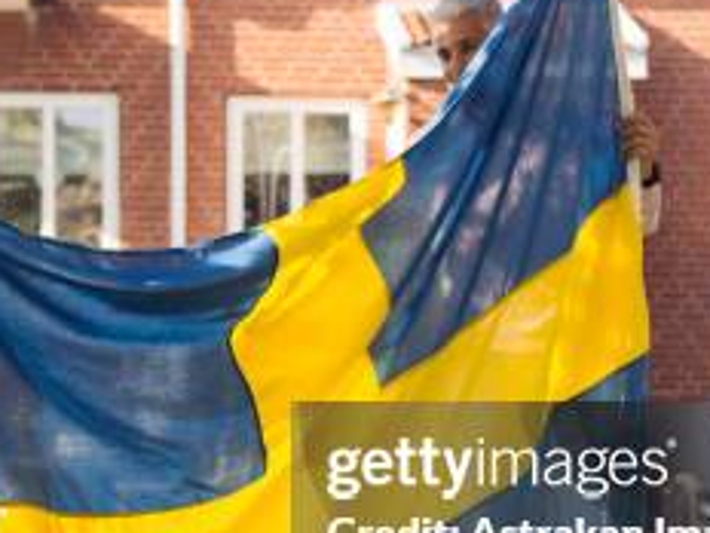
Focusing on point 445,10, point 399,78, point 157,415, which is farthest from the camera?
point 399,78

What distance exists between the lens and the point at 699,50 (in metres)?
21.0

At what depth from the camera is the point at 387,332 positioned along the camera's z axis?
6.42 meters

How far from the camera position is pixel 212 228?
20.6 meters

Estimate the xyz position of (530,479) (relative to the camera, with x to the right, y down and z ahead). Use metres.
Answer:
(0.47, 0.58, 6.51)

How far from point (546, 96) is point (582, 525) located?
1.22 meters

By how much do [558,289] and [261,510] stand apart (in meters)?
1.08

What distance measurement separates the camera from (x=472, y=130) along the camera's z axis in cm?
666

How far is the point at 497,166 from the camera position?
21.9 ft

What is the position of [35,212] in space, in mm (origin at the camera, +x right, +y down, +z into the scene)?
(-2754, -464, 20364)

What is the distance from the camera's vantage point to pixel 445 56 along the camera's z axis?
7537 mm

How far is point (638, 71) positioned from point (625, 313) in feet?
41.2

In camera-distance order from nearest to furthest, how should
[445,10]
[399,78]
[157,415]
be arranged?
[157,415]
[445,10]
[399,78]

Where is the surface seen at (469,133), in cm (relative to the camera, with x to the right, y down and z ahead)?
(32, -37, 666)

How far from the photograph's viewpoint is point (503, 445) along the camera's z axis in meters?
6.50

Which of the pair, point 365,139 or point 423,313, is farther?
point 365,139

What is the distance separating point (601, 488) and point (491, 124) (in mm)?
1052

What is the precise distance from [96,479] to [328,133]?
14713 mm

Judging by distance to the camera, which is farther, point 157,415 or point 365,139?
point 365,139

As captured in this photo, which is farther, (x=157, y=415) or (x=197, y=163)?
(x=197, y=163)

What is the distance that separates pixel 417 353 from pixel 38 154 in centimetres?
1431

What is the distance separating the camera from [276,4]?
67.9 feet

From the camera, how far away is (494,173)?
21.8 ft
